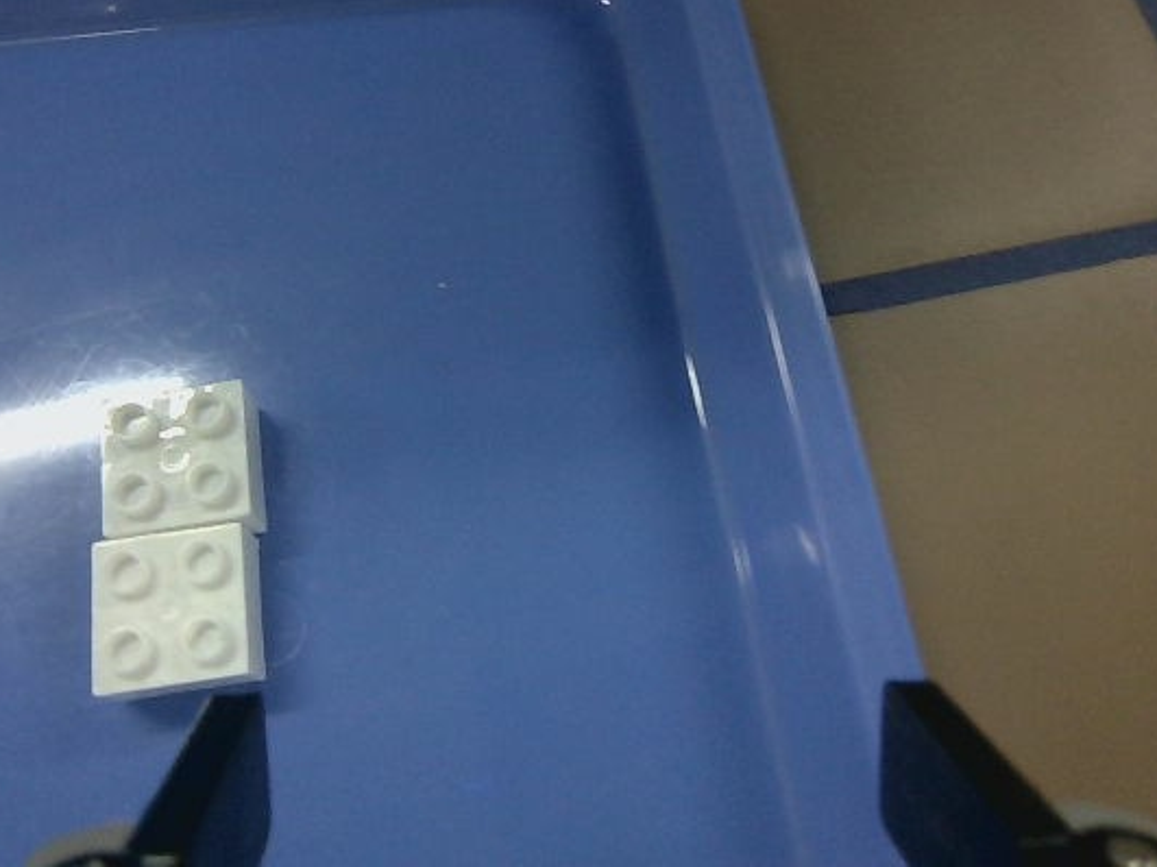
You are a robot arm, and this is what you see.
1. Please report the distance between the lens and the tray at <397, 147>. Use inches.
11.0 inches
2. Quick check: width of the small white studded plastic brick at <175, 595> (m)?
0.034 metres
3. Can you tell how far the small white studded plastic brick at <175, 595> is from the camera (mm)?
217 millimetres
